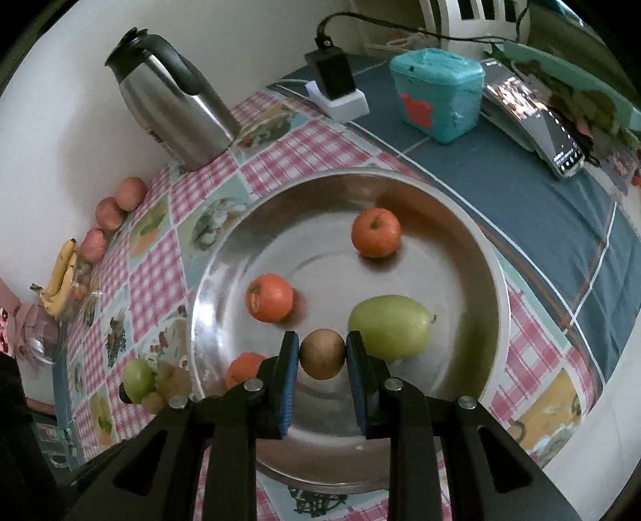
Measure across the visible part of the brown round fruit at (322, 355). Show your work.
Real size ≈ 2.7 cm
Edges: (322, 328), (322, 380)
Size in the image = 380 - 328 = 52 px
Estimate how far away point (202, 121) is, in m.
0.283
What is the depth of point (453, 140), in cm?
19.9
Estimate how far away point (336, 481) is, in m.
0.106
